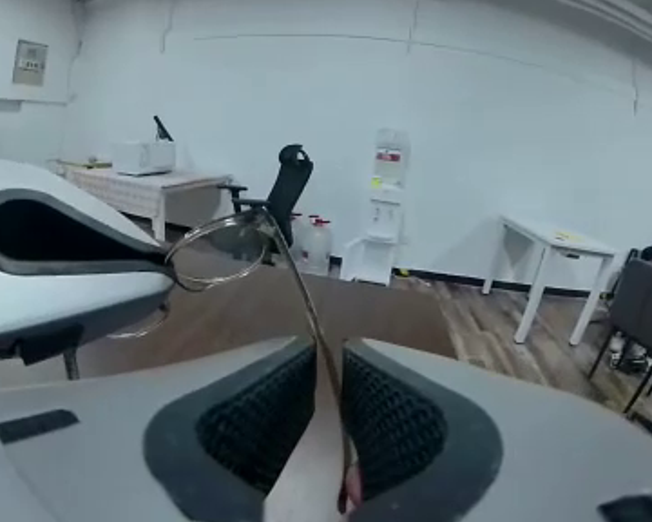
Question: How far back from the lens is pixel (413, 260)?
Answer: 239cm

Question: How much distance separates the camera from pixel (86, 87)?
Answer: 241cm

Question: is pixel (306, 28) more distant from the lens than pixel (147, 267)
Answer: yep

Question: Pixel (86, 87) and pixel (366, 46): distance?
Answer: 354cm

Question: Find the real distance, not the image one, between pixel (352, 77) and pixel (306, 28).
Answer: 63cm

